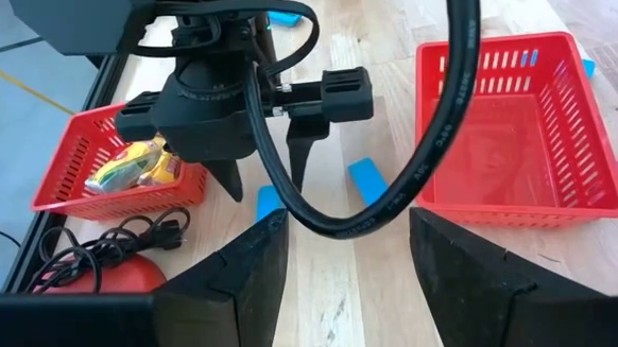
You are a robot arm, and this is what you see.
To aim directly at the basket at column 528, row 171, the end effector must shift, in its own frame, down.
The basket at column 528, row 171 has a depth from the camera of 27 cm.
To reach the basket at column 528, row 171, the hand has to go right.
